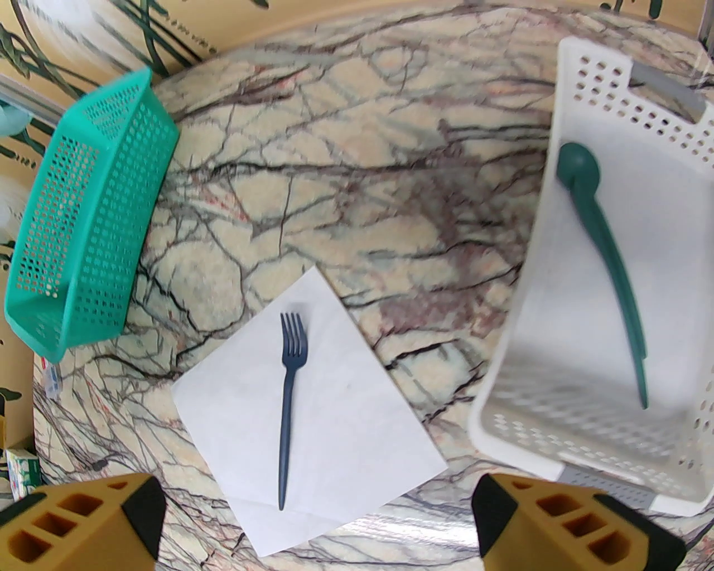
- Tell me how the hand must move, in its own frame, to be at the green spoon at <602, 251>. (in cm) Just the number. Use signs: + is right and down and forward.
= [+20.9, -0.9, +15.1]
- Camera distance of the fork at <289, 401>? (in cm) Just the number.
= 30.0
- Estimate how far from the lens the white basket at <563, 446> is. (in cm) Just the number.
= 18.3
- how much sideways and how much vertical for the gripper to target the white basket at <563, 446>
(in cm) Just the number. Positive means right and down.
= [+15.1, +8.8]
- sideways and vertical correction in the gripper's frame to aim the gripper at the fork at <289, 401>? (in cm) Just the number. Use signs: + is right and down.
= [-3.0, +13.5]
